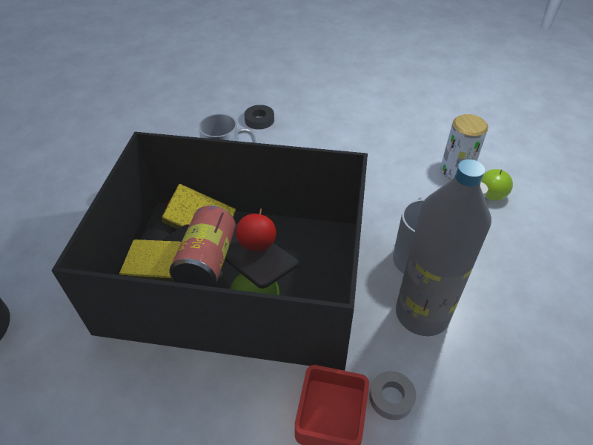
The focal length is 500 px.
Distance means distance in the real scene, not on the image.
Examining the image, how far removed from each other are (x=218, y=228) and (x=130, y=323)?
19.4 cm

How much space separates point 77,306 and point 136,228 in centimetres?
20.5

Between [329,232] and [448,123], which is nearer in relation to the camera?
[329,232]

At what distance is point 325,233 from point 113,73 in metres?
0.768

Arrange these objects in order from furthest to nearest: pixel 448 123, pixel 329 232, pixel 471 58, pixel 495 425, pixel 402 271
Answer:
pixel 471 58
pixel 448 123
pixel 329 232
pixel 402 271
pixel 495 425

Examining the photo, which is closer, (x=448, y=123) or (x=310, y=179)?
(x=310, y=179)

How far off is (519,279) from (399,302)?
9.12 inches

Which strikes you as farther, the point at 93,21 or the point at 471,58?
the point at 93,21

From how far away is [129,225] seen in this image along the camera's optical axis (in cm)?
86.3

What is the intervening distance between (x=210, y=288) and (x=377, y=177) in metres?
0.508

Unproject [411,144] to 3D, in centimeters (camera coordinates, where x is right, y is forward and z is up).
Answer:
(25.3, 109.4, 17.0)

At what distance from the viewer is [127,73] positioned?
1.300 meters

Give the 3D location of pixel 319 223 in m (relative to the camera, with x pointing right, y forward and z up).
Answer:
(0.043, 0.936, -0.002)

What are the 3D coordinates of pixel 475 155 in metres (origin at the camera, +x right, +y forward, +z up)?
(0.347, 0.966, 0.130)

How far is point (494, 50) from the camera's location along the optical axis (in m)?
1.363

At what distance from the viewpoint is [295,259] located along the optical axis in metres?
0.753

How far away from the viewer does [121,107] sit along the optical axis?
1195mm

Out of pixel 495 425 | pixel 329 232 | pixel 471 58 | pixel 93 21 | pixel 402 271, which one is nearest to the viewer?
pixel 495 425

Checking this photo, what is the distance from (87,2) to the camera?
62.24 inches

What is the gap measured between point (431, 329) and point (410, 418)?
0.454 feet

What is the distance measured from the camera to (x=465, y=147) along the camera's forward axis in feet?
3.110

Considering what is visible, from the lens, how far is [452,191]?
59.6cm

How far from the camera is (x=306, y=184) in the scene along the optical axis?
879mm
